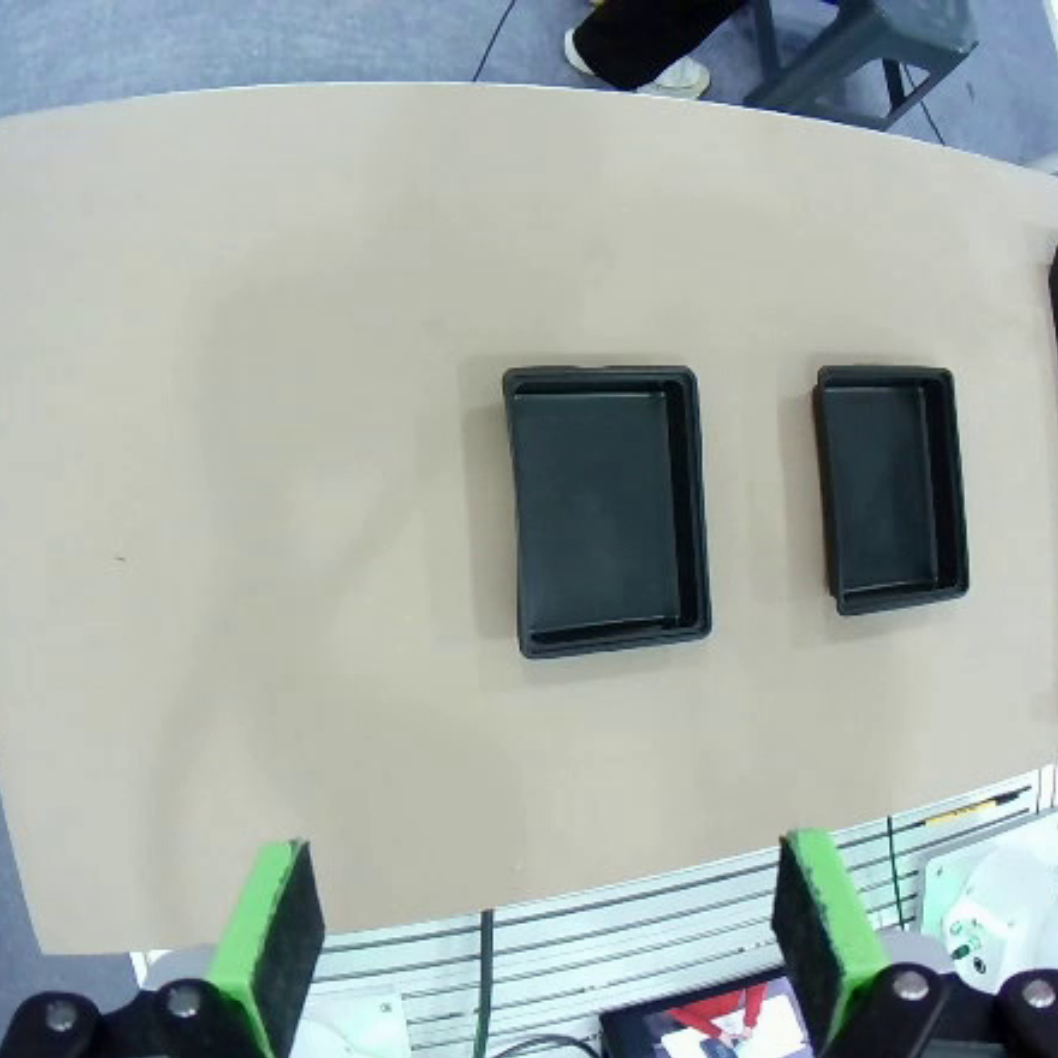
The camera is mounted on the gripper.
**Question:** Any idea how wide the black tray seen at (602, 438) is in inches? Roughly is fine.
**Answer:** 5

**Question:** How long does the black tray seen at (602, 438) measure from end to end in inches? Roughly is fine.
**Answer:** 7

